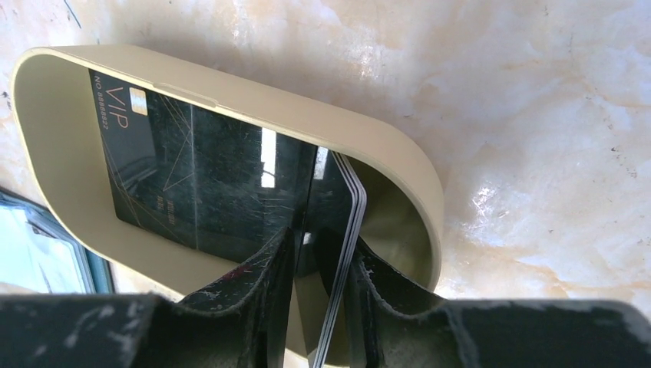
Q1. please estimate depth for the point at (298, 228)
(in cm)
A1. Seen from the camera, the point at (298, 228) lies at a depth of 14.0 cm.

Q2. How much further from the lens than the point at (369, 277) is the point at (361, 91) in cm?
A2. Subtracting the depth of the point at (369, 277) from that of the point at (361, 91) gives 4.2 cm.

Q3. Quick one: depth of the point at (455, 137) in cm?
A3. The distance from the camera to the point at (455, 137) is 12.5 cm.

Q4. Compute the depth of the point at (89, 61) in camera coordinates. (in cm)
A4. Relative to the camera, the point at (89, 61) sits at a depth of 11.7 cm.

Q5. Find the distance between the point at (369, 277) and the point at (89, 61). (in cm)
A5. Measured point to point, the point at (369, 277) and the point at (89, 61) are 12.1 cm apart.

